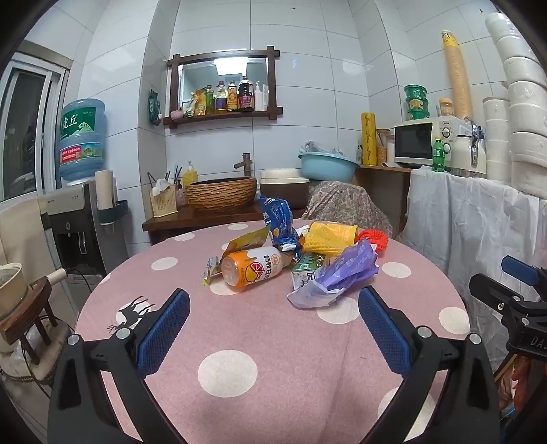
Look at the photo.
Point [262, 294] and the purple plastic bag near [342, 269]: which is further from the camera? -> point [262, 294]
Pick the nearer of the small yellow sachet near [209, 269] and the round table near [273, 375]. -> the round table
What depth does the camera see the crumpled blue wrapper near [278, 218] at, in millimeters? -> 401 mm
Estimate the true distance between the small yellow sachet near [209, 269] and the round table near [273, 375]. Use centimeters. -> 24.6 cm
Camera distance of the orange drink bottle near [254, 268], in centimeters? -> 34.3 cm
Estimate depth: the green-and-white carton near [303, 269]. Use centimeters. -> 31.2 cm
